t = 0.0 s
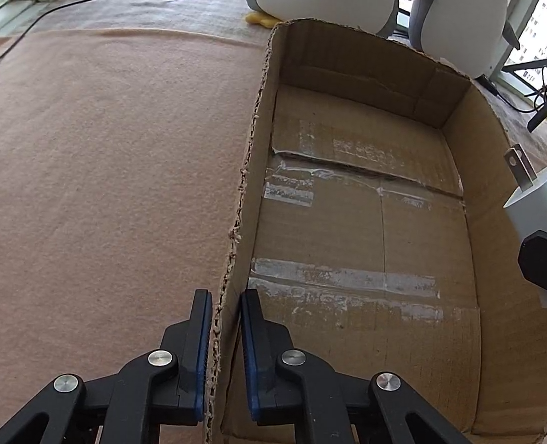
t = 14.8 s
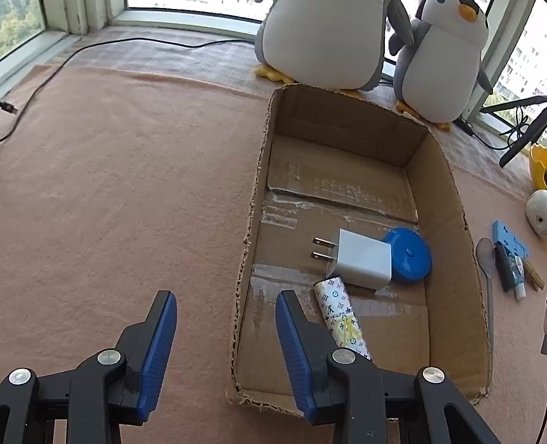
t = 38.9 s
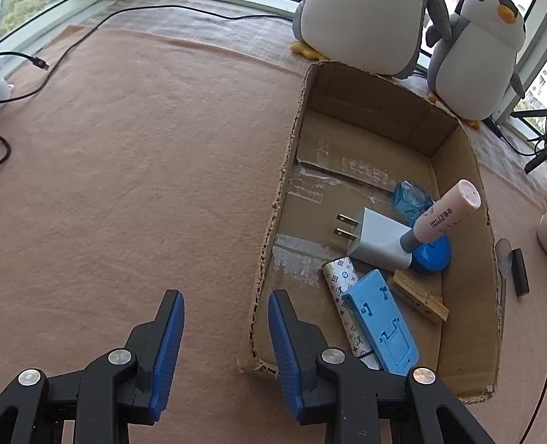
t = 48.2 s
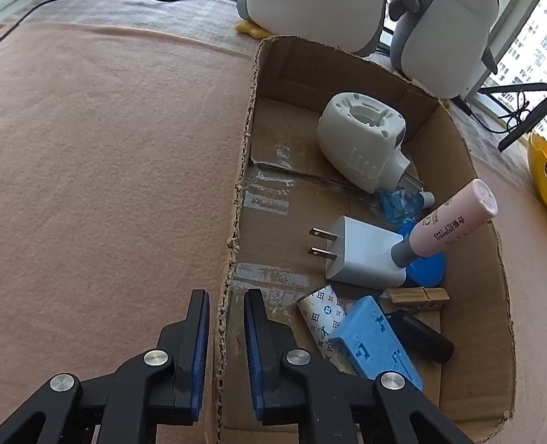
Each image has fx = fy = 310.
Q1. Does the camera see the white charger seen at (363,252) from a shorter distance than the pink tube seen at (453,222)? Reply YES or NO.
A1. NO.

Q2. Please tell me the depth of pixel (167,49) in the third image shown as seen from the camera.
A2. Approx. 323 millimeters.

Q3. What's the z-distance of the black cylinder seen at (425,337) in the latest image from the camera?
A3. Approx. 164 millimeters.

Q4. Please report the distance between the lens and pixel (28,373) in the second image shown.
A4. Approx. 56 millimeters.

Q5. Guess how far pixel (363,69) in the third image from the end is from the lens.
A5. Approx. 365 millimeters.

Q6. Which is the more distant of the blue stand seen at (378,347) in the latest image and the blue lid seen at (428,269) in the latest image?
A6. The blue lid.

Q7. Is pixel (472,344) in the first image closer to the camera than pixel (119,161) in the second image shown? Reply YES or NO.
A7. YES.

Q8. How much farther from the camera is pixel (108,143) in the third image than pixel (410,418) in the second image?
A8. 169 millimeters.

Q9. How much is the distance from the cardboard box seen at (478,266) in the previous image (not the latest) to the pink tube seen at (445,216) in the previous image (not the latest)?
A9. Approx. 71 millimeters.

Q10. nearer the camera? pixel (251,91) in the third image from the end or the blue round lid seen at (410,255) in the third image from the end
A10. The blue round lid seen at (410,255) in the third image from the end.

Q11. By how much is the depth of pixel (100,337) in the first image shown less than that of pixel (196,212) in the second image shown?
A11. 118 millimeters.

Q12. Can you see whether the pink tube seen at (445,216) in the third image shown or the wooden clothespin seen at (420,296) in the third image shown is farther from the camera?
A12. The wooden clothespin.

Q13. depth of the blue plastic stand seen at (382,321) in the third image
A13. Approx. 187 millimeters.

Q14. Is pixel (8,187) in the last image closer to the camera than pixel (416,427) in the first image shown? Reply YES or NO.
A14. NO.

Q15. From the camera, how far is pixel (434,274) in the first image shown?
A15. Approx. 172 millimeters.

